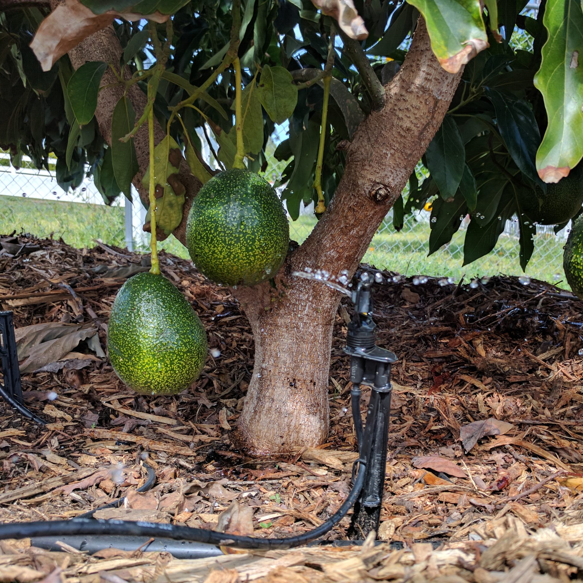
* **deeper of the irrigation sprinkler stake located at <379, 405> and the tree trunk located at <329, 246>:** The tree trunk
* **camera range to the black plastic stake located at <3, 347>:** 34.1 in
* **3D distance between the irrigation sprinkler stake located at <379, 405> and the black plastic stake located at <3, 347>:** 20.3 in
